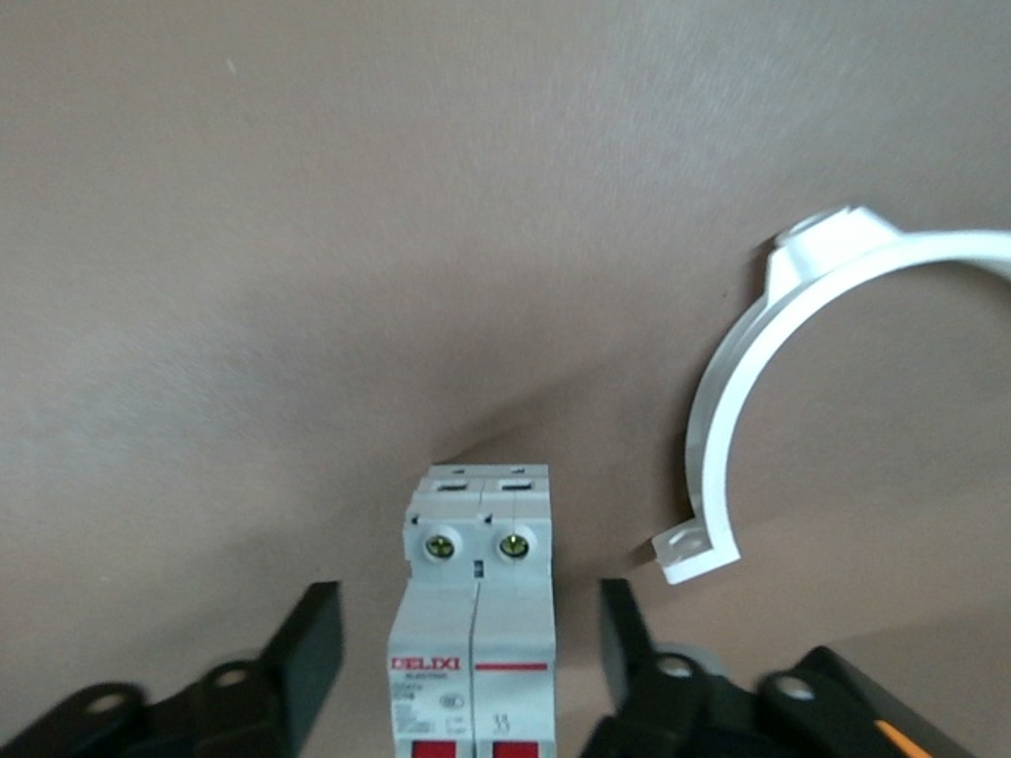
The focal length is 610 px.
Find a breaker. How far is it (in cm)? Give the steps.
Pixel: (476, 634)
Endpoints: (398, 611), (553, 611)
Size in the image = 553 - 398 = 155 px
Real size ≈ 3.4 cm
Distance = focal length · real size / size in the image = 610 · 3.4 / 155 = 13.4 cm
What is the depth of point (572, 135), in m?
0.16
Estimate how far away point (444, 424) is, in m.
0.18
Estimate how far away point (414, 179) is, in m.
0.16
